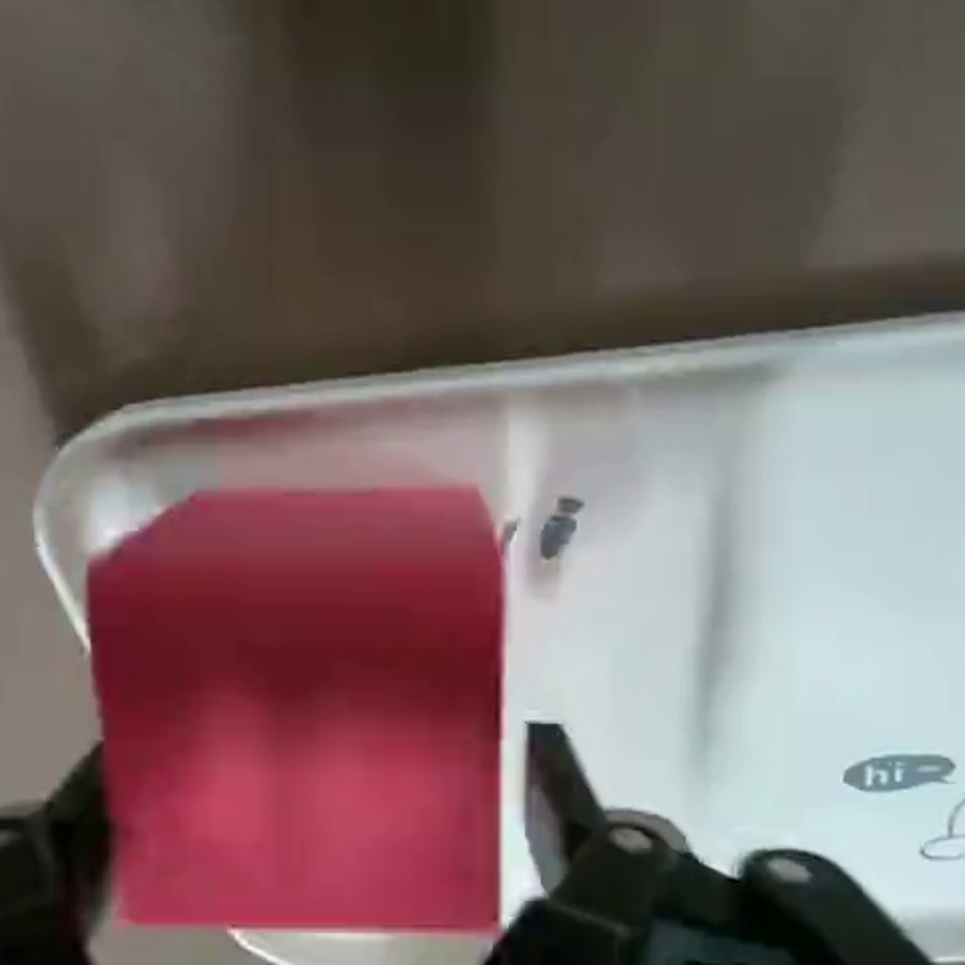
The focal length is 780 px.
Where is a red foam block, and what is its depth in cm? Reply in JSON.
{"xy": [300, 696], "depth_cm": 11.0}
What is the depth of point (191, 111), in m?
0.128
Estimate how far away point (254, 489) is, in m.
0.162
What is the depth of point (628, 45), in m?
0.120
